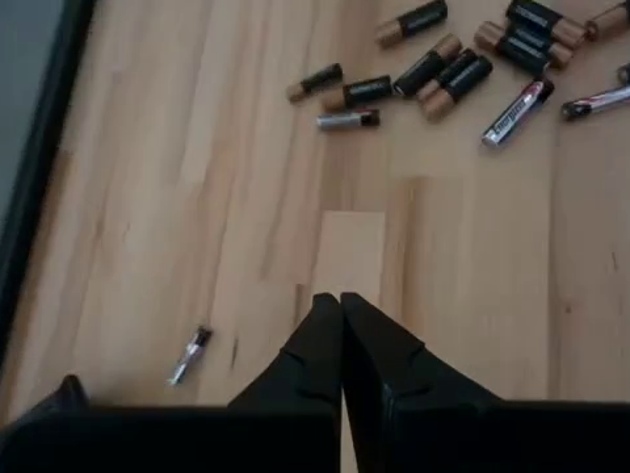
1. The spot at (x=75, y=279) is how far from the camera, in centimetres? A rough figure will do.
33
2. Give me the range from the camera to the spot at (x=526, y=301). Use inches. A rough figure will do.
10
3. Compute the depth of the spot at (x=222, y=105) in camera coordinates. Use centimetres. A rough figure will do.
33
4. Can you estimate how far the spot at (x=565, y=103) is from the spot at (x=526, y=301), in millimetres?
120
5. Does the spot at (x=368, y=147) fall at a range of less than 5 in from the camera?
No.
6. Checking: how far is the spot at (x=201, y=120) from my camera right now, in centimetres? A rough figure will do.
33
